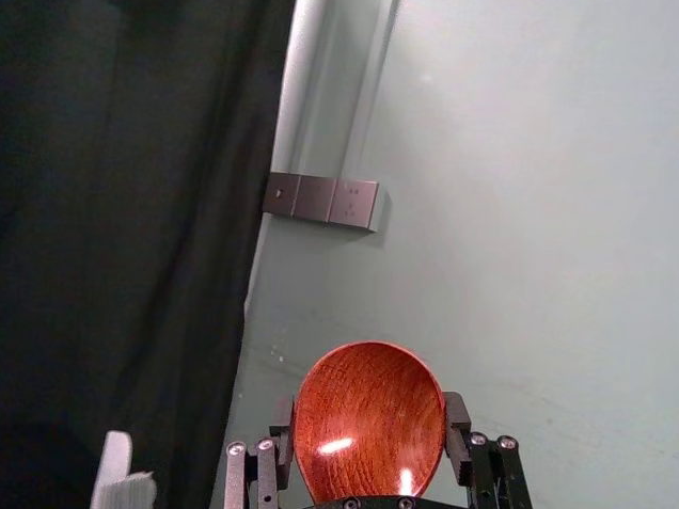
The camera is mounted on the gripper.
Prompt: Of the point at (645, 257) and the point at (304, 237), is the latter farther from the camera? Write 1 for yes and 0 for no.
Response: 1

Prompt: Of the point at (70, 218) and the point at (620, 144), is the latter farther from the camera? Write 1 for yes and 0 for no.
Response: 0

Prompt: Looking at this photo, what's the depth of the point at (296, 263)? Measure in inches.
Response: approximately 34.5 inches

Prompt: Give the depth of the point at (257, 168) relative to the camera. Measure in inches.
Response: approximately 34.7 inches

